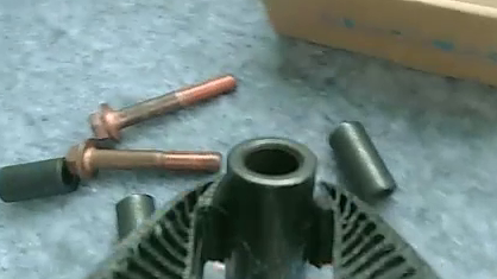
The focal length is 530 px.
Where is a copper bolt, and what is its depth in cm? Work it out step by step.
Position in the image: (107, 121)
Endpoints: (92, 126), (215, 97)
Apparent size = √((215 − 92)² + (126 − 97)²) = 126 px
Physical size ≈ 6.1 cm
Depth = focal length × physical size ÷ apparent size = 530 × 6.1 ÷ 126 = 25.7 cm
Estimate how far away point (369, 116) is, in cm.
25.4
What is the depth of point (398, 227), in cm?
22.5
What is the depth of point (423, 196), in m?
0.230
